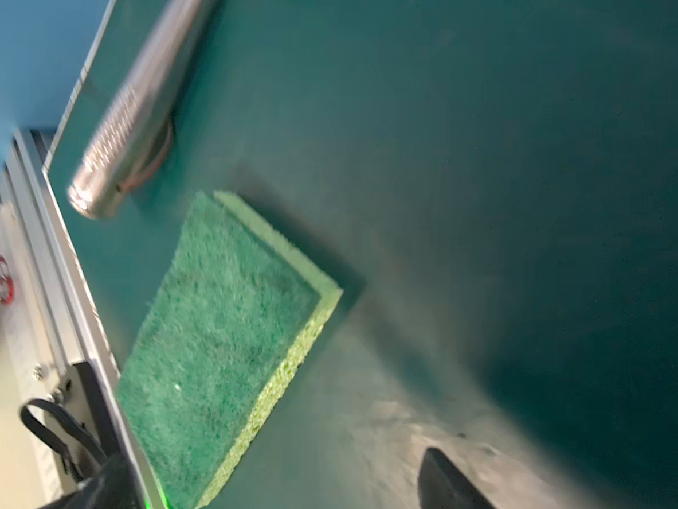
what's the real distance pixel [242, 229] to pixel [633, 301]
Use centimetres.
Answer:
12.1
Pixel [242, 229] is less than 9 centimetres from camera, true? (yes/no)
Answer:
No
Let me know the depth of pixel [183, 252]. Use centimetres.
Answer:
16.9
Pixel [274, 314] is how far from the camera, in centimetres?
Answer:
14.5
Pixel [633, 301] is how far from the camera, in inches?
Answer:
4.5
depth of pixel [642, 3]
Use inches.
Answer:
4.6
